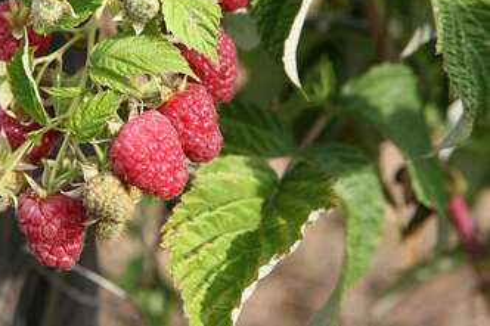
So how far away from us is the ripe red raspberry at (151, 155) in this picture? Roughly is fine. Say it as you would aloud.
forty-two centimetres
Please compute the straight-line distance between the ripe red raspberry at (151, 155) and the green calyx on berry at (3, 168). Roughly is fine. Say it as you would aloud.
five centimetres
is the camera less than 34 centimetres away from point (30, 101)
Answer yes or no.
no
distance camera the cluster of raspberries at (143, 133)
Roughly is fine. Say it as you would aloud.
forty-three centimetres
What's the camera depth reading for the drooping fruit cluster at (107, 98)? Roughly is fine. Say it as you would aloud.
forty-three centimetres
